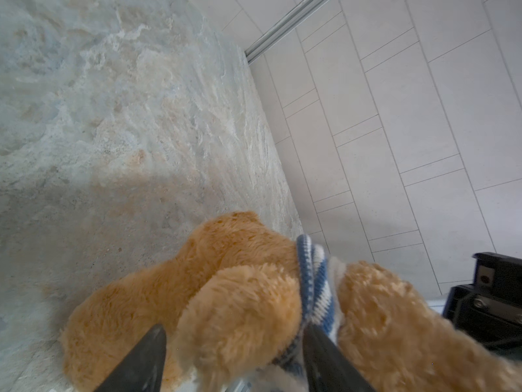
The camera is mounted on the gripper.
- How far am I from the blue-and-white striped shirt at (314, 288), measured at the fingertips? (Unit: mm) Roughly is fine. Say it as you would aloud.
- Forty-nine millimetres.
